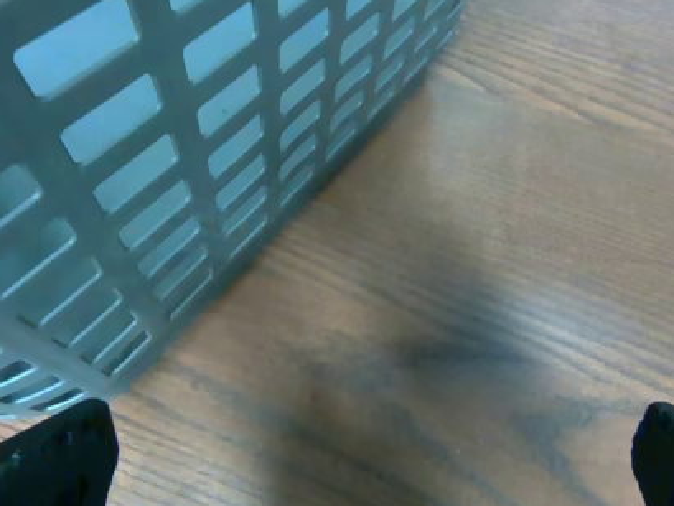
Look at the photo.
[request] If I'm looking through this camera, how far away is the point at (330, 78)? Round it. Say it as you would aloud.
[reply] Eight inches.
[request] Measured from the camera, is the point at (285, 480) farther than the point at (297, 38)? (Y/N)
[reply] Y.
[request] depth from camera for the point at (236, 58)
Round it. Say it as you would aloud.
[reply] Six inches.
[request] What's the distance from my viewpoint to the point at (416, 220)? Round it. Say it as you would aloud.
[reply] Twelve inches.
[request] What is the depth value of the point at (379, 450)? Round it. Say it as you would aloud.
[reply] Ten inches.
